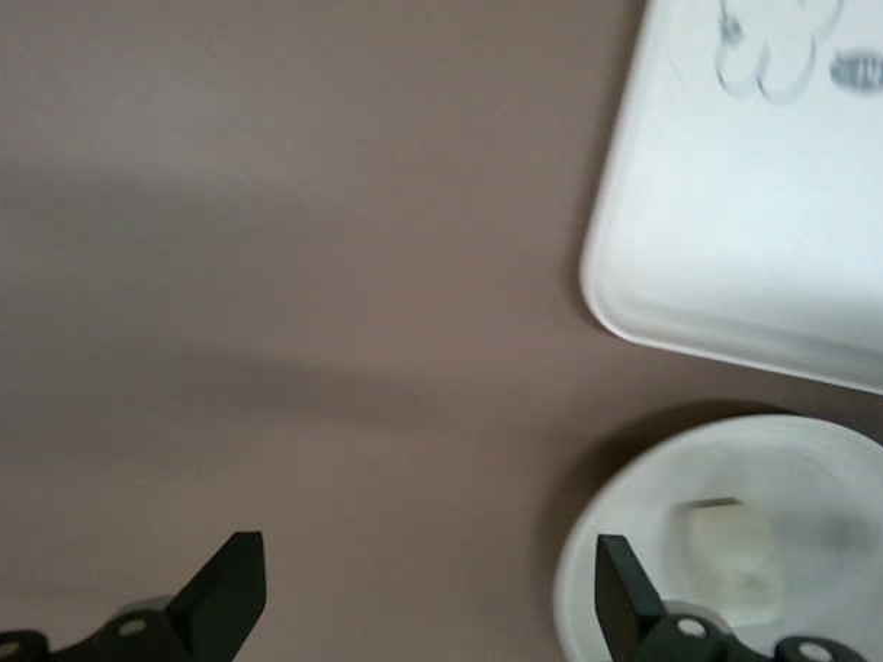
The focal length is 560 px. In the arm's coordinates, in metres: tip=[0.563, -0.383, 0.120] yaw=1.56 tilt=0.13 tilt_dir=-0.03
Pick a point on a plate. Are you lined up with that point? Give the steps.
Plate: pixel (843, 507)
Where the gripper would land: (446, 417)
Error right in the image ~ 0.215 m
Error up in the image ~ -0.054 m
Image right, in the arm's axes = (cos(yaw), sin(yaw)) = (cos(1.56), sin(1.56)) = (0.011, 1.000)
Image up, in the arm's axes = (-sin(yaw), cos(yaw)) = (-1.000, 0.011)
Move = error right * image right + error up * image up = 0.215 * (0.011, 1.000) + (-0.054) * (-1.000, 0.011) = (0.056, 0.214) m
Goal = tip + move = (0.563, -0.383) + (0.056, 0.214) = (0.619, -0.169) m
Length of the move = sqrt(0.056**2 + 0.214**2) = 0.221 m
Lined up (within 0.02 m)? 0.221 >= 0.02, so no
